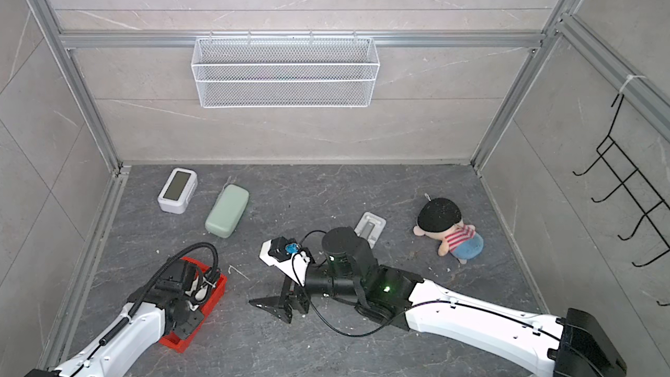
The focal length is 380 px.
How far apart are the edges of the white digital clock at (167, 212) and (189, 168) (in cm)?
14.7
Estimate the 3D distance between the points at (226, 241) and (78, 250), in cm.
42.8
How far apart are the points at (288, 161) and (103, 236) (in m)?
0.605
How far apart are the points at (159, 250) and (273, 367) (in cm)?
43.5
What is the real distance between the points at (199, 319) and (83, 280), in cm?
39.5
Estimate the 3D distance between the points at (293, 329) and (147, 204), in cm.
56.5
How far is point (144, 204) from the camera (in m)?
1.130
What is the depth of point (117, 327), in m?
0.540
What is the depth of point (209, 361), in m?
0.846
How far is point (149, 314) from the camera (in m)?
0.585
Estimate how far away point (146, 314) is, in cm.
58.4
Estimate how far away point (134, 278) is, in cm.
97.5
